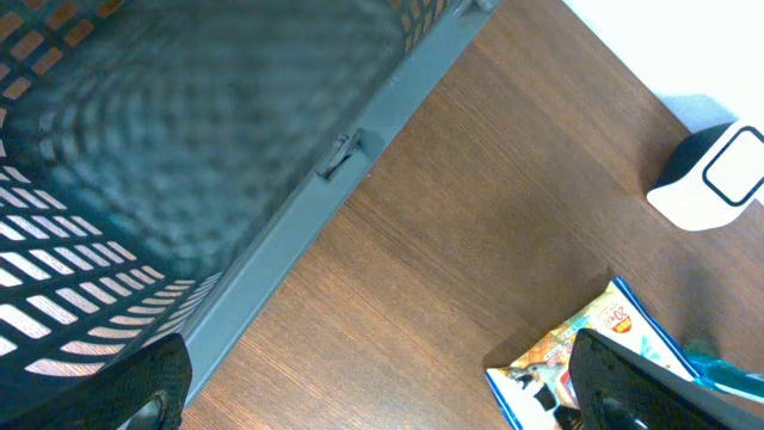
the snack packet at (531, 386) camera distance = 42.3 centimeters
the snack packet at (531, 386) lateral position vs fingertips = right 16.4 centimeters
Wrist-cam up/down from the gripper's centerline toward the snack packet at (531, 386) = down
